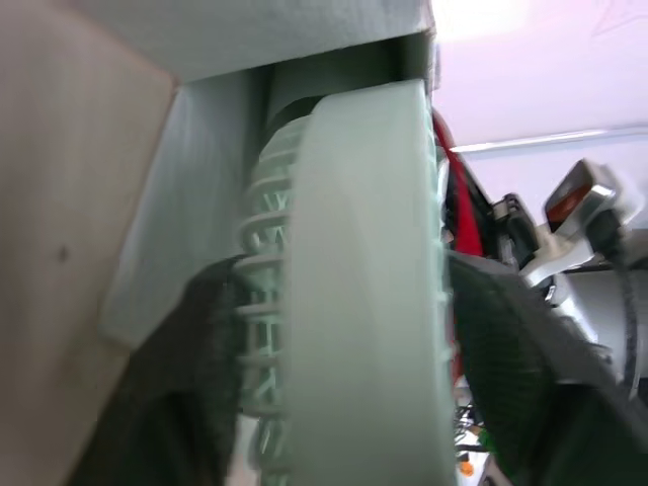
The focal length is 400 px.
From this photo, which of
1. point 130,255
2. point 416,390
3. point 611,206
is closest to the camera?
point 416,390

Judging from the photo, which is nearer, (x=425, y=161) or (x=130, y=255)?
(x=425, y=161)

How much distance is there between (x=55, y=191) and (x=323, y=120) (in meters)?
0.057

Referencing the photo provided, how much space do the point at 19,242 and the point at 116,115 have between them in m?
0.039

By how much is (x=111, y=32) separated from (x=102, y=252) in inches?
2.14

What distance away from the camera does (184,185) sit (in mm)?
114

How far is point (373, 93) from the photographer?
91 mm

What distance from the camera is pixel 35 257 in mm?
75

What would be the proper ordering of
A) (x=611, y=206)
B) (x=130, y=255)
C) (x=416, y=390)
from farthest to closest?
1. (x=611, y=206)
2. (x=130, y=255)
3. (x=416, y=390)

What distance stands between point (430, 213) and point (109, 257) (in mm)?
71

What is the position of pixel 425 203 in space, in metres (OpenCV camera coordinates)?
(0.017, -0.006, 0.069)

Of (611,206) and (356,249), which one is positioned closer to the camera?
(356,249)

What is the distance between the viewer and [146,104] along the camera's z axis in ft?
0.341

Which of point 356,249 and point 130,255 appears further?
point 130,255

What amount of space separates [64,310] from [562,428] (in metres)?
0.092

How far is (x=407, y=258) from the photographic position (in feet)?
0.215

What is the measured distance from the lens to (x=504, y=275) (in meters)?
0.077

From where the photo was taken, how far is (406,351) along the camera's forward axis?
62mm

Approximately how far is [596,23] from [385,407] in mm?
900

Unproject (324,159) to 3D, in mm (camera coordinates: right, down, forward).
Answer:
(0, -16, 78)

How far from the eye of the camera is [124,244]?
0.094 m

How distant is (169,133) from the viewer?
0.110 m

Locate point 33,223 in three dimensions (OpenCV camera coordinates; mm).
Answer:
(-56, -3, 76)
